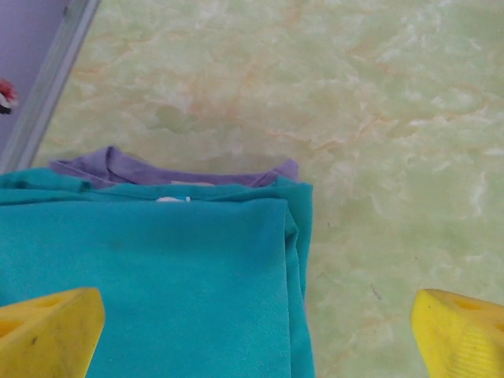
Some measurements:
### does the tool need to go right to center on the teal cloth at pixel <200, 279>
no

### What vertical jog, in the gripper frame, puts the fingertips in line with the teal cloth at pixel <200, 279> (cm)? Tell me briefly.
Move the gripper 7.0 cm down.

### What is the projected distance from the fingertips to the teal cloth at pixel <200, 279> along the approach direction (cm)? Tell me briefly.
The teal cloth at pixel <200, 279> is 7.1 cm ahead.

